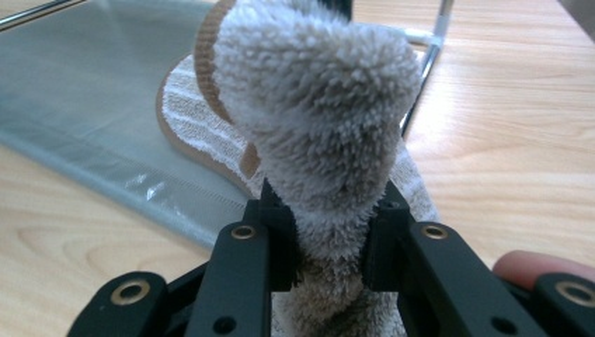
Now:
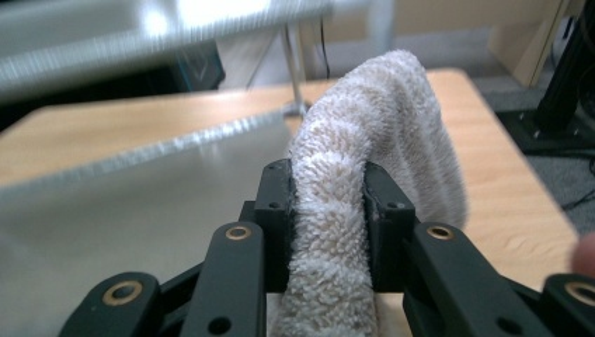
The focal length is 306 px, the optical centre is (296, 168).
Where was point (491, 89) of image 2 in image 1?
hidden
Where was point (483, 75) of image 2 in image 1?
hidden
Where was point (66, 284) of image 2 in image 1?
[49, 104]
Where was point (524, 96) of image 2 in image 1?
hidden
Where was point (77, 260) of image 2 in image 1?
[66, 87]
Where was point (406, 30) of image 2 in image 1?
out of view
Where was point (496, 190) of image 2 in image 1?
[568, 86]
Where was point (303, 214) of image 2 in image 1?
moved
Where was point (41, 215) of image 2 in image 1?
[36, 49]
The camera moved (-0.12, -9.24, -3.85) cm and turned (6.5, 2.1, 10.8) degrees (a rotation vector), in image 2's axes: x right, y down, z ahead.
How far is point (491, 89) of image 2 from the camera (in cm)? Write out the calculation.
Same point in image 1: hidden, so can't triangulate
Estimated depth ≈ 164.4 cm
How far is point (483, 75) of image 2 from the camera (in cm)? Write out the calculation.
Same point in image 1: hidden, so can't triangulate
Estimated depth ≈ 177.0 cm
